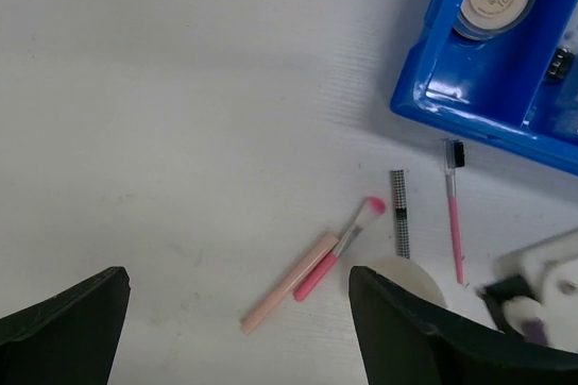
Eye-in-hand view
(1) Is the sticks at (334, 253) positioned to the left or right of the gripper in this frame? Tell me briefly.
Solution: From the hand's current position, the sticks at (334, 253) is to the right.
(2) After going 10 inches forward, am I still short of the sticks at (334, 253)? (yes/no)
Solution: no
